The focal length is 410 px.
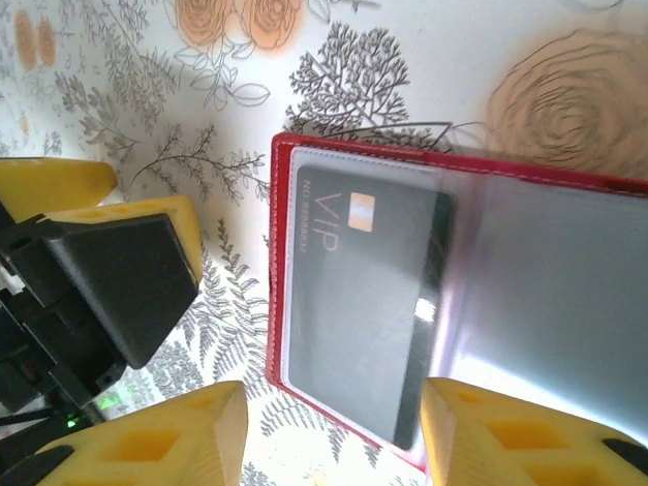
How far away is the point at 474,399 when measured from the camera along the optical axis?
77mm

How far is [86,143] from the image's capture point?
0.259m

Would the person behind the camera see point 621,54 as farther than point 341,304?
No

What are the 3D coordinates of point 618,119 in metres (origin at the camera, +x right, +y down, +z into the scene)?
(0.064, -0.027, 0.085)

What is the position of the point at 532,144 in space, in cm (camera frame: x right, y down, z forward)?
(5.1, -2.4, 9.7)

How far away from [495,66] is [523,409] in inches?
3.11

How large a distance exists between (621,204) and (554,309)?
0.028 m

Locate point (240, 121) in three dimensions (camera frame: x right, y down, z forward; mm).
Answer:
(-34, -49, 162)

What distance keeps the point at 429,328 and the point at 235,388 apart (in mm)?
59

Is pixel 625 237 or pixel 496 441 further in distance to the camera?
pixel 625 237

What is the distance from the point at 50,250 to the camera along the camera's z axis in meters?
0.121

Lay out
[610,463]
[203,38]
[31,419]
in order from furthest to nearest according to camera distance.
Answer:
[31,419] → [203,38] → [610,463]

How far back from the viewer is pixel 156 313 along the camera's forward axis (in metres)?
0.148

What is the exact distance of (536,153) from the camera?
97mm

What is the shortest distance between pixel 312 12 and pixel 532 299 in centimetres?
10.9

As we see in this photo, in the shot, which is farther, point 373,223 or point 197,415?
point 373,223

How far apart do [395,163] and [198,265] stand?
3.75 inches

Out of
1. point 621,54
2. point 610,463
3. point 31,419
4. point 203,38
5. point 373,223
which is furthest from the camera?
point 31,419

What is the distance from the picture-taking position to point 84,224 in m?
0.127

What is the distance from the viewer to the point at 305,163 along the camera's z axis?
0.438ft

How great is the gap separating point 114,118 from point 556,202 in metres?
0.230

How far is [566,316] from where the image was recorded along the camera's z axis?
0.308ft

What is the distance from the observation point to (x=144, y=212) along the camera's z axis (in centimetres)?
14.8
